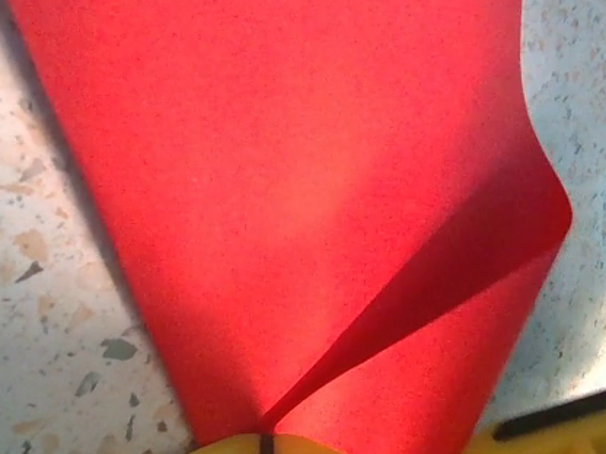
From this vantage point, how far off is point 176,26 (mm)? 70 mm
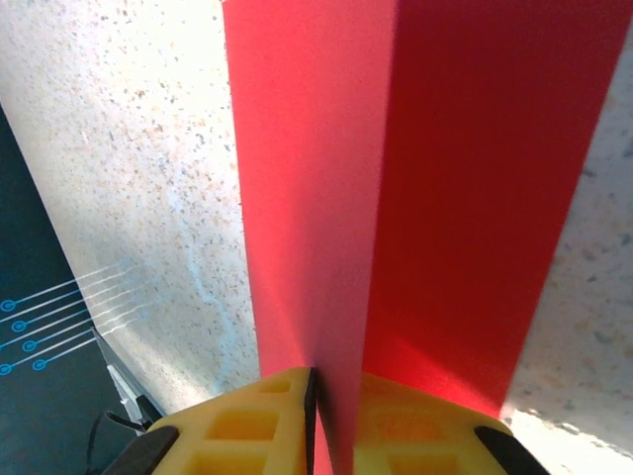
From this vantage point, how far off is point 49,280 (mm)? 589 mm
